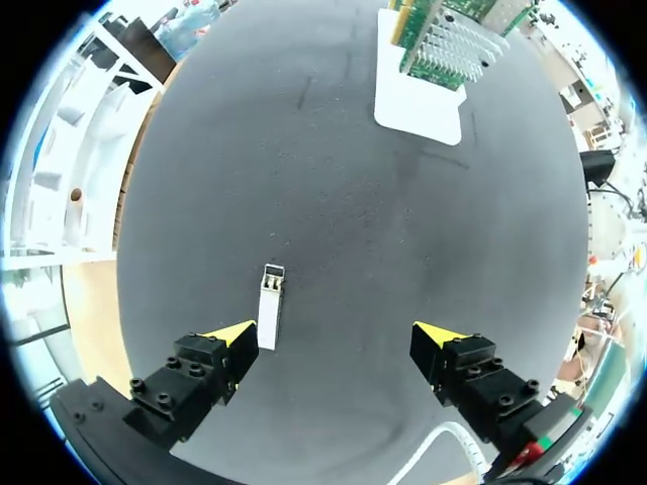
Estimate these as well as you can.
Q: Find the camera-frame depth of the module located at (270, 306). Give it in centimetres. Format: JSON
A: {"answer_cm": 14.3}
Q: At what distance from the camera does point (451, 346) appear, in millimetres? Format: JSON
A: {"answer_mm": 67}
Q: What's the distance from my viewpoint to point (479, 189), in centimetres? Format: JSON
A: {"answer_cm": 15.3}
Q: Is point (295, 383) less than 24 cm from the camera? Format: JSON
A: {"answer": true}
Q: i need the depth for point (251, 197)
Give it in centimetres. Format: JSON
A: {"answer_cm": 14.8}
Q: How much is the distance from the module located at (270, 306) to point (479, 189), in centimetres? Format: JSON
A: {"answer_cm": 20.0}
